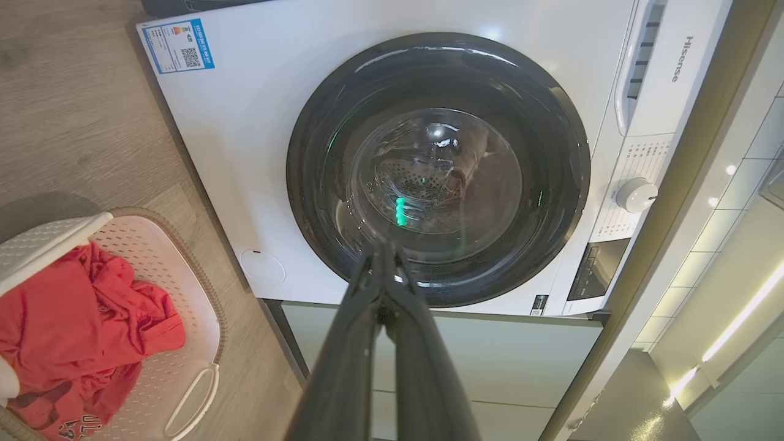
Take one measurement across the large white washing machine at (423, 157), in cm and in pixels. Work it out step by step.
Actual span ~ 78.6 cm
Endpoints: (192, 157), (669, 157)
Span in the image = 669 - 192 = 477 px
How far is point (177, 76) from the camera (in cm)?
47.2
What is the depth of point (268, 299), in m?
0.79
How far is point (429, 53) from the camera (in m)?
0.37
